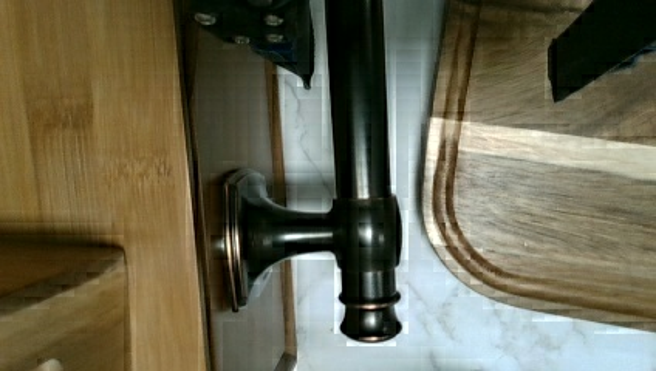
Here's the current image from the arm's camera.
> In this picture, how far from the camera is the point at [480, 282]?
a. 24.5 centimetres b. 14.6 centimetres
a
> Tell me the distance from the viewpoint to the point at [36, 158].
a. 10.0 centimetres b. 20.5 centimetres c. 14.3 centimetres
c
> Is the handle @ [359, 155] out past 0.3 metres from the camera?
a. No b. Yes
a
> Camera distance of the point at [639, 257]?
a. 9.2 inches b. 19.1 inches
a
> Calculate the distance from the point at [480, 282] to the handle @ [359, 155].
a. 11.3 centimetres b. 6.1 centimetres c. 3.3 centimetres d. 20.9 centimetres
a
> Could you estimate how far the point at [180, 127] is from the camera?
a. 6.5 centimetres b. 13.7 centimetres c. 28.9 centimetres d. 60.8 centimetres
b
